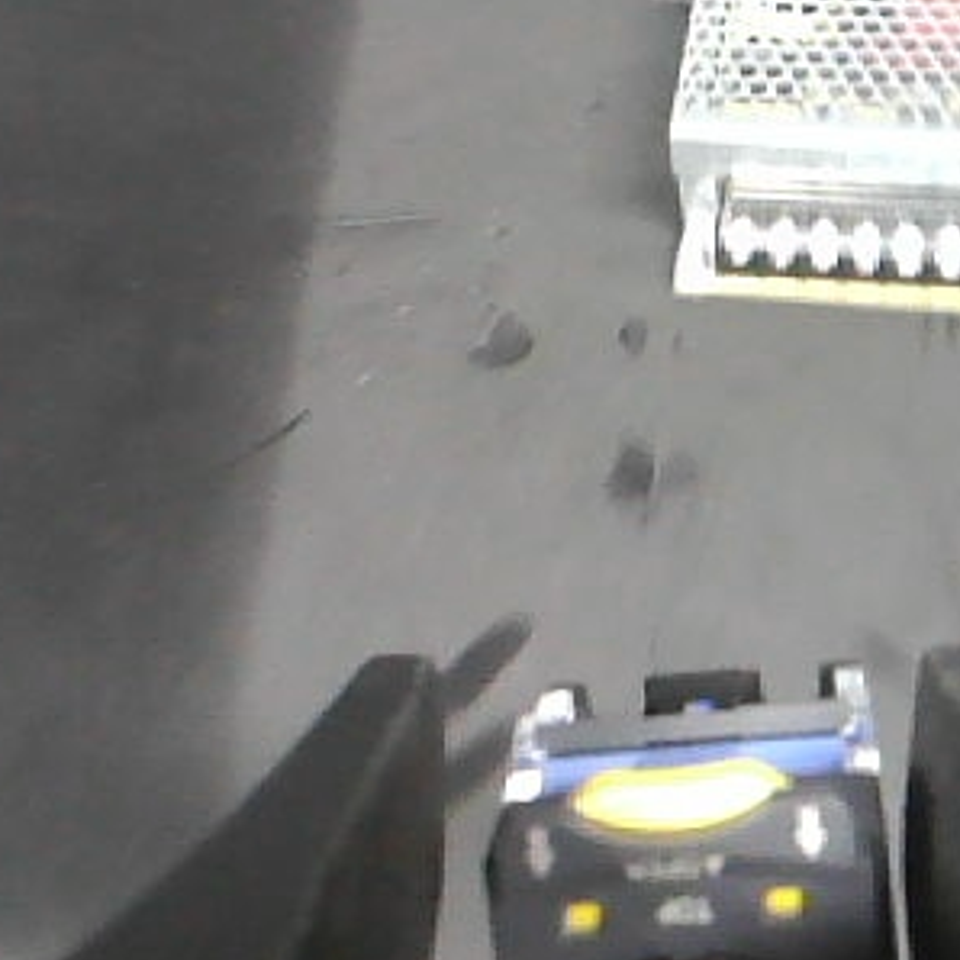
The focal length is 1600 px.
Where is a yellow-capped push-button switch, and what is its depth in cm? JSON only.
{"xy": [678, 800], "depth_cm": 10.1}
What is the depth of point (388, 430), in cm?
36.4
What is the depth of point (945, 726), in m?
0.108
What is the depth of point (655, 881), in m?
0.098
